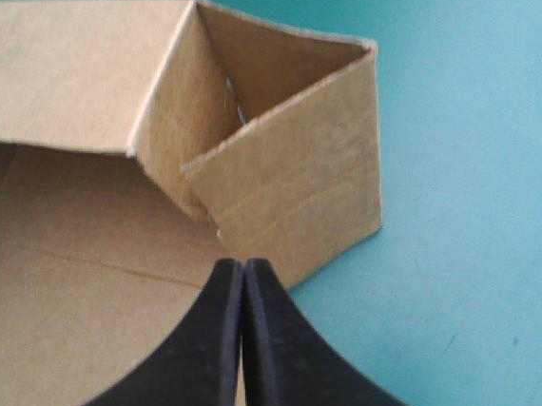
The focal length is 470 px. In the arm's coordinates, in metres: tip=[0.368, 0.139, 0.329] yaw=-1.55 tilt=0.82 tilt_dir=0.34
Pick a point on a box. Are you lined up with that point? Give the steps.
Box: pixel (126, 143)
Going straight down, the gripper lands at: (341, 344)
Gap right in the picture: about -0.073 m
Gap up in the picture: about 0.078 m
Picture right, in the arm's axes = (cos(yaw), sin(yaw)) = (cos(-1.55), sin(-1.55)) = (0.021, -1.000)
Picture up, in the arm's axes = (-sin(yaw), cos(yaw)) = (1.000, 0.021)
Move = gap right * picture right + gap up * picture up = -0.073 * (0.021, -1.000) + 0.078 * (1.000, 0.021) = (0.076, 0.075) m
New position = tip + move = (0.368, 0.139) + (0.076, 0.075) = (0.444, 0.214) m
Distance to move = sqrt(0.076^2 + 0.075^2) = 0.107 m
Lined up (within 0.02 m)? 0.107 >= 0.02, so no
